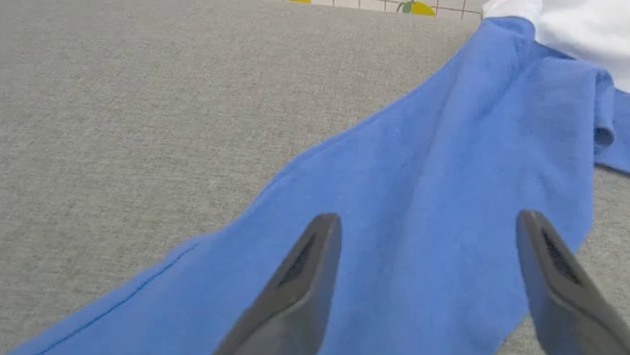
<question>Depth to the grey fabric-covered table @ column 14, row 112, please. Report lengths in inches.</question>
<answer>Its depth is about 10.1 in.</answer>
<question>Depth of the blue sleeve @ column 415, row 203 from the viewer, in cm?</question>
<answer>Roughly 16.9 cm from the viewpoint.</answer>
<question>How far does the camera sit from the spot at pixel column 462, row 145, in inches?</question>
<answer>7.6 in, roughly.</answer>
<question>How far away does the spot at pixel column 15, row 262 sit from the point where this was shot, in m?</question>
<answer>Estimated at 0.182 m.</answer>
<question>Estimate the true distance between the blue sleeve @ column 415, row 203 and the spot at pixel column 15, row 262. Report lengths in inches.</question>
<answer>I'd say 5.8 in.</answer>
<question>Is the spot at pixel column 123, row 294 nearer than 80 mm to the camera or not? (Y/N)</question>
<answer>N</answer>
